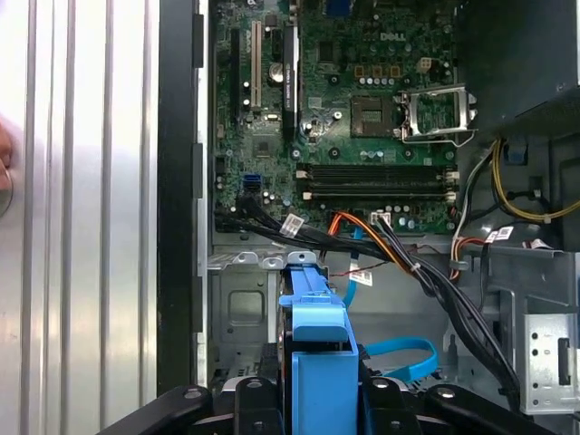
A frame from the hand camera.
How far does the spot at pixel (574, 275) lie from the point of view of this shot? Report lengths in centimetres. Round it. 22 cm
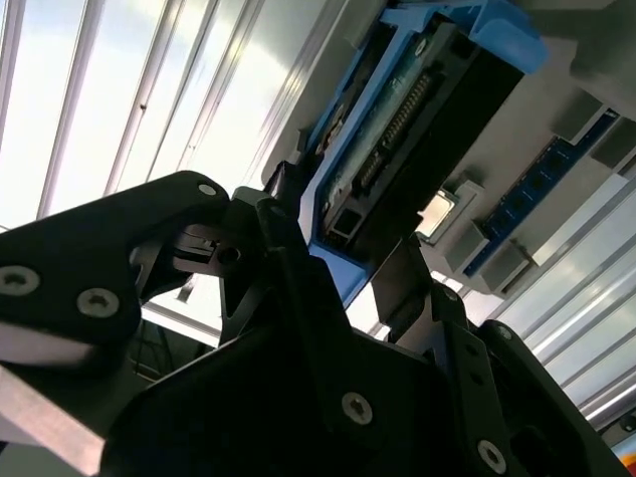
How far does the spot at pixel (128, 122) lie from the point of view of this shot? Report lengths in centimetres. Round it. 26 cm
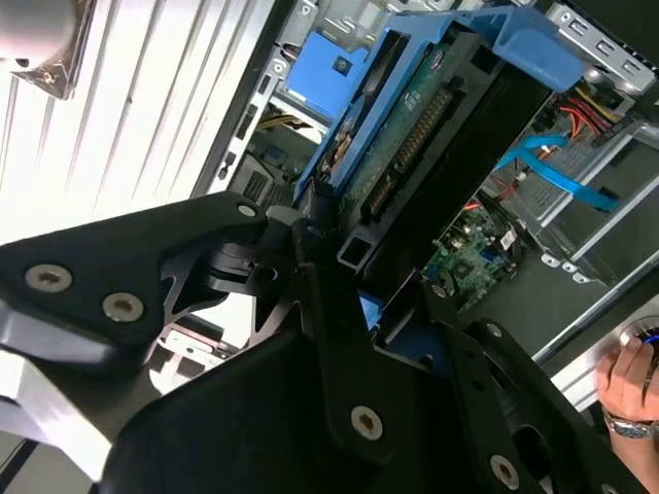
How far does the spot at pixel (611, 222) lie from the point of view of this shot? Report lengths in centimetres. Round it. 32 cm
